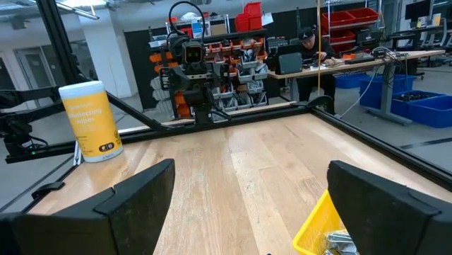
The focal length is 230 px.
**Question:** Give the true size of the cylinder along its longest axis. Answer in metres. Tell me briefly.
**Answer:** It's about 0.21m long.

